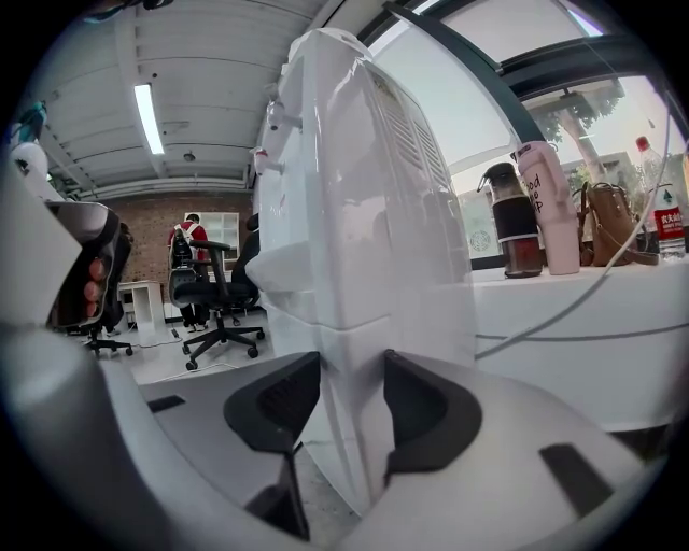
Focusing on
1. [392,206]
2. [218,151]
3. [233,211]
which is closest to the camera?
[392,206]

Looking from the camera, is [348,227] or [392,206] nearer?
[348,227]

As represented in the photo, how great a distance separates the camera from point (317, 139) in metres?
0.10

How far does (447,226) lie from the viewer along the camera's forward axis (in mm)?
178

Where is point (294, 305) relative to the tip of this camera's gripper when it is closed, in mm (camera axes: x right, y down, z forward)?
(-41, -25, 30)

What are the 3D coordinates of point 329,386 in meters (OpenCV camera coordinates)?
(-0.014, 0.083, 0.105)

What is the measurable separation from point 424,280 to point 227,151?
358.3cm

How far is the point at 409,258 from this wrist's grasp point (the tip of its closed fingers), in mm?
90

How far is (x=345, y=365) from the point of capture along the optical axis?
0.322ft

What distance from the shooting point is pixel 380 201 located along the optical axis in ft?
0.39

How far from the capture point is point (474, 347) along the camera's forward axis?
0.764 ft

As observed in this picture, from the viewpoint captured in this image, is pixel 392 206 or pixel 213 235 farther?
pixel 213 235

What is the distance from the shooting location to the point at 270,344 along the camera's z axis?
3.629 ft

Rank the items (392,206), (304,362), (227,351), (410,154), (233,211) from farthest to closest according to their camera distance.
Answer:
(233,211) > (227,351) > (410,154) > (392,206) > (304,362)

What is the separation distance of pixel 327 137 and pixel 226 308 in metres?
1.28

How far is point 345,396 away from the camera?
98 mm

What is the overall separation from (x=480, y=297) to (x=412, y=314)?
211mm

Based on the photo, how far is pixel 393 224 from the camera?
123 millimetres

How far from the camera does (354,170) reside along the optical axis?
109mm

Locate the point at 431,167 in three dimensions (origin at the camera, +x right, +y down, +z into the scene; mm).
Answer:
(107, -139, 179)

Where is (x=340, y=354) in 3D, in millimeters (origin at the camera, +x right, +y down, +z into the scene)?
(-6, 53, 99)

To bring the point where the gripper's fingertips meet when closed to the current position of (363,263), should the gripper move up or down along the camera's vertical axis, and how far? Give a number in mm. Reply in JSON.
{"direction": "up", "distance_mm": 60}

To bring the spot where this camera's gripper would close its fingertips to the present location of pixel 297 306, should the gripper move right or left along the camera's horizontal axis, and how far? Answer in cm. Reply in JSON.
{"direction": "left", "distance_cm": 3.6}

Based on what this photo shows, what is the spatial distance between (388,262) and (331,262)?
4.3cm

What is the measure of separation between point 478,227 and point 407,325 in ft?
2.93

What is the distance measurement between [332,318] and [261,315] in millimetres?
2398
